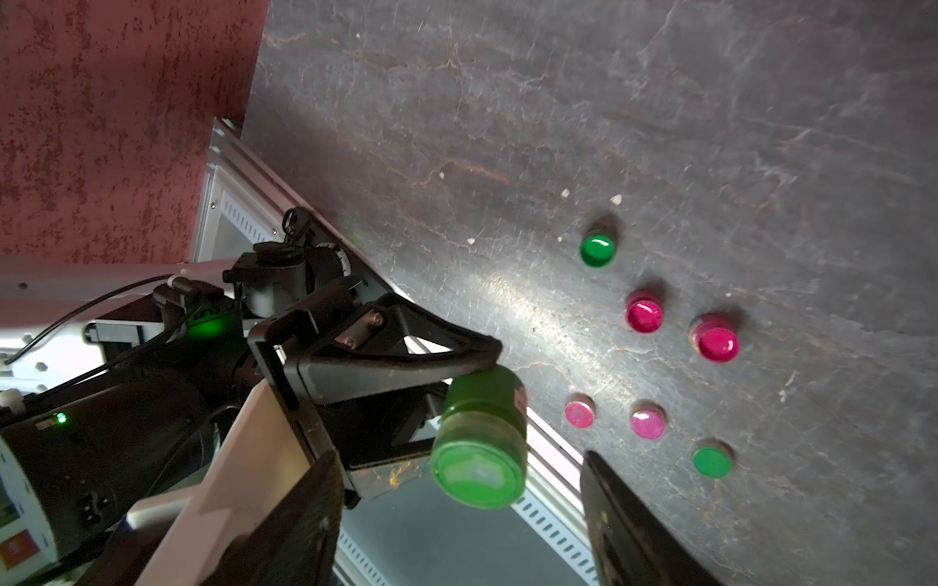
Should you shift left or right to be lined up with the green lid at (597,249)?
(1) right
(2) left
(1) right
Tell me the gap between the fingertips and the green paint jar at (480,444).
(1) 1.2 cm
(2) 2.5 cm
(1) 1.2 cm
How far is it, along the gripper's heading, from the fingertips to the green lid at (597,249)?
(1) 22.7 cm
(2) 11.8 cm
(1) 22.7 cm
